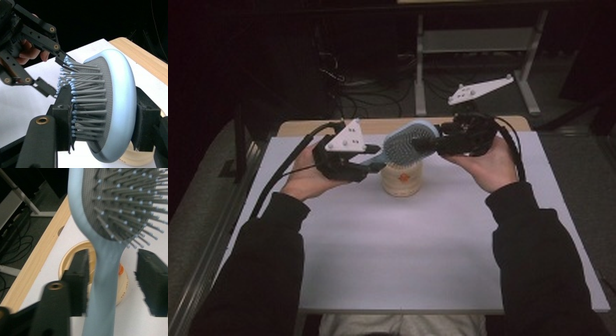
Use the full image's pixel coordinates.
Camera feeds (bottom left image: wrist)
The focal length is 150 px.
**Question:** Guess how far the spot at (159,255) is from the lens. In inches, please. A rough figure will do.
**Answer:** 12 inches

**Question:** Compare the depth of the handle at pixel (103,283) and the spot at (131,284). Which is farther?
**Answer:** the spot at (131,284)

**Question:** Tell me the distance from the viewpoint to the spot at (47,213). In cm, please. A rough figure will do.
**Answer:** 186 centimeters

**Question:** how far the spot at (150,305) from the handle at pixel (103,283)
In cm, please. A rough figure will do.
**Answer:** 4 centimeters

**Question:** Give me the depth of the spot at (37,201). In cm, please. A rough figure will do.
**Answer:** 217 centimeters

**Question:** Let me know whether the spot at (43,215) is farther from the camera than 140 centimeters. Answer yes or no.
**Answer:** yes

